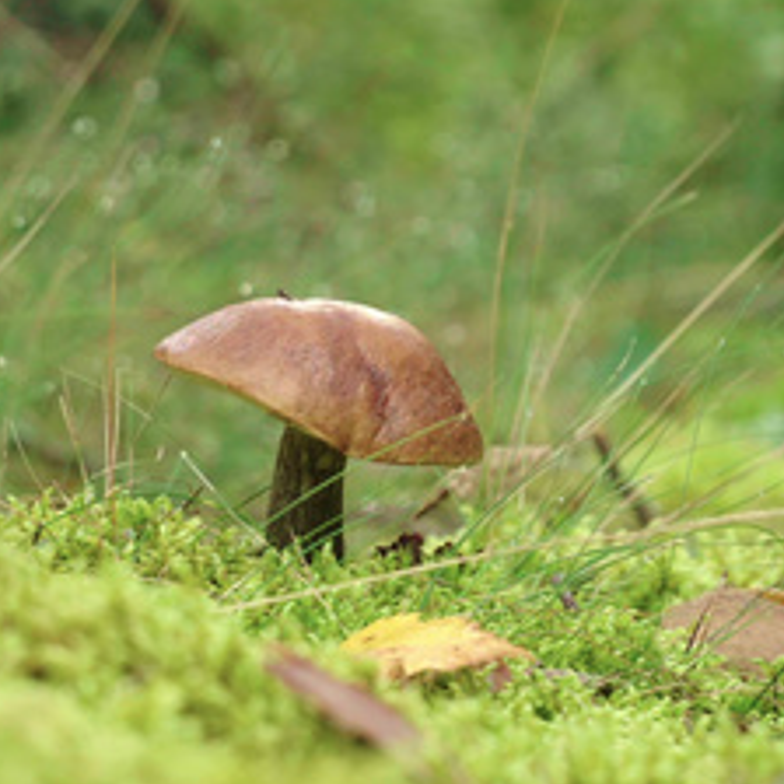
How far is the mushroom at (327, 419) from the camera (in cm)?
138.5
